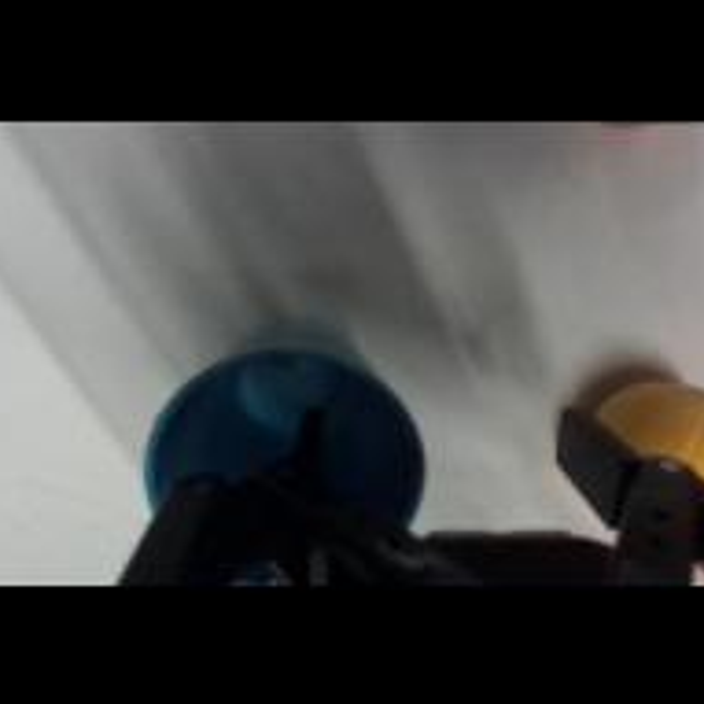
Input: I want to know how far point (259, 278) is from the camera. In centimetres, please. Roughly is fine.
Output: That's 19 centimetres.
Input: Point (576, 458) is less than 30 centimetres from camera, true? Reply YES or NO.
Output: YES
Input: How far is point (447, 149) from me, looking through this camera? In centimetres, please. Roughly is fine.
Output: Around 18 centimetres.
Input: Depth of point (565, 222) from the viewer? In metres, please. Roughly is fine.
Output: It's 0.19 metres away.
